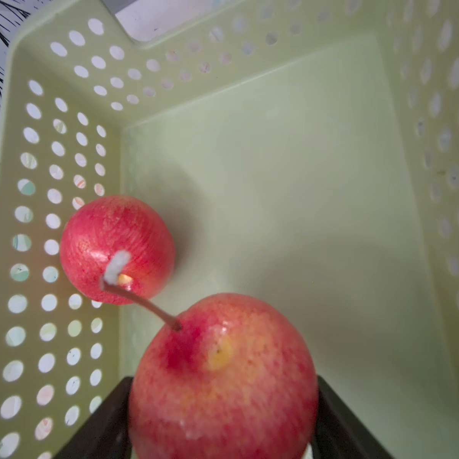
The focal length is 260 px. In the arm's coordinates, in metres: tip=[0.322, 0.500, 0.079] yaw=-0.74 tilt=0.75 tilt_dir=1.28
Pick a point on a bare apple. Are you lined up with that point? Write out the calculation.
Bare apple: pixel (222, 381)
Going straight down, the gripper lands at: (223, 386)
Offset right in the image ≈ 0.010 m
Offset up in the image ≈ 0.009 m
Image right, in the arm's axes = (cos(yaw), sin(yaw)) = (cos(-0.74), sin(-0.74)) = (0.738, -0.674)
Image up, in the arm's axes = (-sin(yaw), cos(yaw)) = (0.674, 0.738)
Move = offset right × image right + offset up × image up = 0.010 × (0.738, -0.674) + 0.009 × (0.674, 0.738) = (0.013, 0.000) m
Target = tip + move = (0.322, 0.500) + (0.013, 0.000) = (0.335, 0.500) m
Length of the move = √(0.013² + 0.000²) = 0.013 m
Lined up (within 0.02 m)? 0.013 < 0.02, so yes
